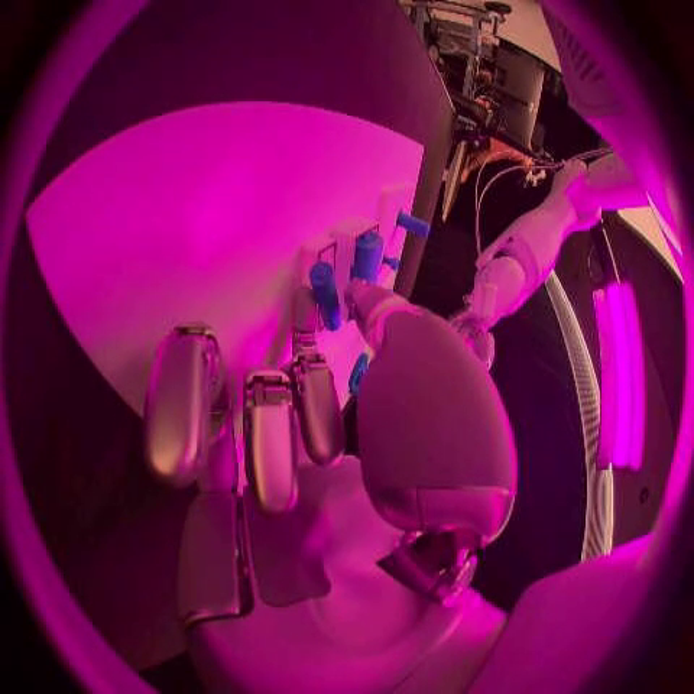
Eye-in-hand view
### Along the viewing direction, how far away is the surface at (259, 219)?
~8.0 centimeters

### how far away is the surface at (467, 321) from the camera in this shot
~34.3 centimeters

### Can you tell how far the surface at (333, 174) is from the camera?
~10.8 centimeters

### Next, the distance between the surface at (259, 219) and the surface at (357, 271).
~8.2 centimeters

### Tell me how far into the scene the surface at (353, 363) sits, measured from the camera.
~33.1 centimeters

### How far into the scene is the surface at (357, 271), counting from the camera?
~14.5 centimeters

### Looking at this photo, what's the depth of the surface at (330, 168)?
~10.4 centimeters

